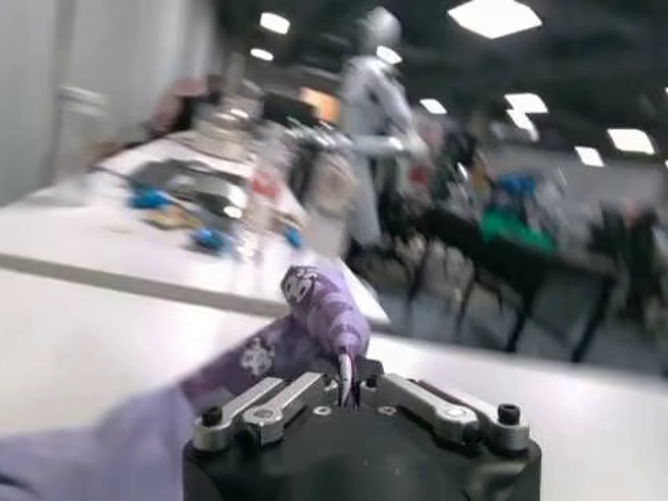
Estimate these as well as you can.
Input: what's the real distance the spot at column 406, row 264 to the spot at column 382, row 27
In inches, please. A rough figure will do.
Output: Around 92 inches, point to point.
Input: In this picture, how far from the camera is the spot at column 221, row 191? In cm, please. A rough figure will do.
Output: Looks like 121 centimeters.
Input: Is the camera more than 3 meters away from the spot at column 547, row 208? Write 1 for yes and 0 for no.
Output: 1
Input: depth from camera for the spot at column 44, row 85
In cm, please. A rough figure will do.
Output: 232 centimeters or so.
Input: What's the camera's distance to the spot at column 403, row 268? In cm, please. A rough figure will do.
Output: Roughly 416 centimeters from the viewpoint.
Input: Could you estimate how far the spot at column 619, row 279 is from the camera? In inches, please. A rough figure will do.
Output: 94 inches from the camera.
